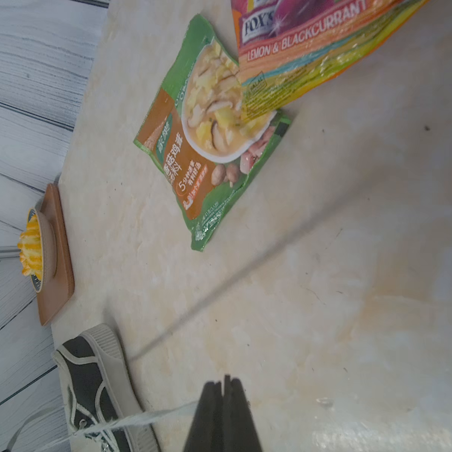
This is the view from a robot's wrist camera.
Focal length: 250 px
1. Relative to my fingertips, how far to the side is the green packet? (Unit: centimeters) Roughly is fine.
Close to 1 centimetre to the left.
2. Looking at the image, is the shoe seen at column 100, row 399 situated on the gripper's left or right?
Left, no doubt.
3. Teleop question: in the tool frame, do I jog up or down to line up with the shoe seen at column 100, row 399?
Move the gripper down.
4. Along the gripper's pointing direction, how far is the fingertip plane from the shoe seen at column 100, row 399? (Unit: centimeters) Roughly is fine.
Estimated 14 centimetres.
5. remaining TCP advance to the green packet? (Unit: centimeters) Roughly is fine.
Close to 15 centimetres.
